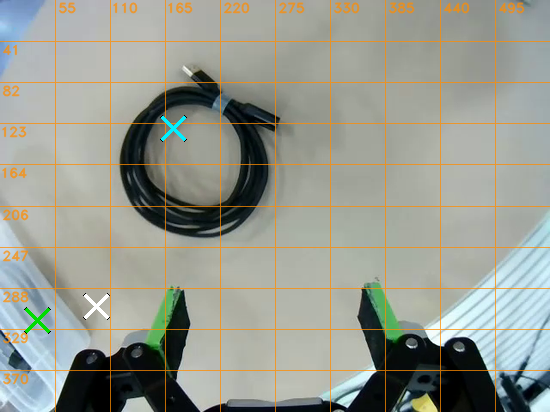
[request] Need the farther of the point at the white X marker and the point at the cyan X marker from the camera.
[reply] The point at the white X marker.
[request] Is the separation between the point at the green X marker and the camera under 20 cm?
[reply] No.
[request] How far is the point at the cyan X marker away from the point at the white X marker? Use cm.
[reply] 25.0 cm.
